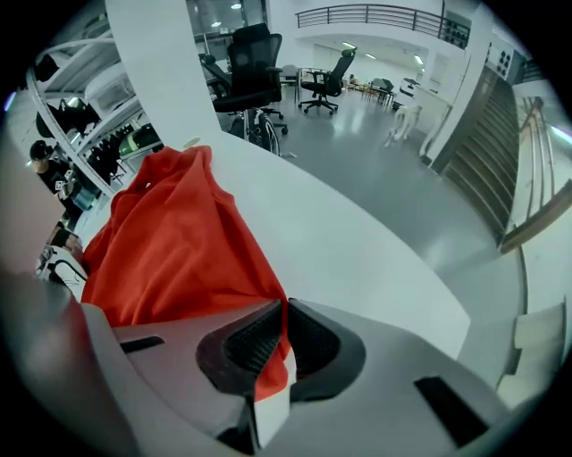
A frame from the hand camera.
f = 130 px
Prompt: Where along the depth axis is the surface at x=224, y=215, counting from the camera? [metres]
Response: It's roughly 0.152 metres from the lens.

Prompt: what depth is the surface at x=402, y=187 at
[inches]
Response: The surface at x=402, y=187 sits about 35.3 inches away.

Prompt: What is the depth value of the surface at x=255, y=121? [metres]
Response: Somewhere near 0.578 metres.

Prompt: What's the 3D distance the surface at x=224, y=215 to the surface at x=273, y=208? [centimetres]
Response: Approximately 6.0 centimetres.

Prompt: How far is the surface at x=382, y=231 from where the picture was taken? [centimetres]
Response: It's about 14.3 centimetres away.

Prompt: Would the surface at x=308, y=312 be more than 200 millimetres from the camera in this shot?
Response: no

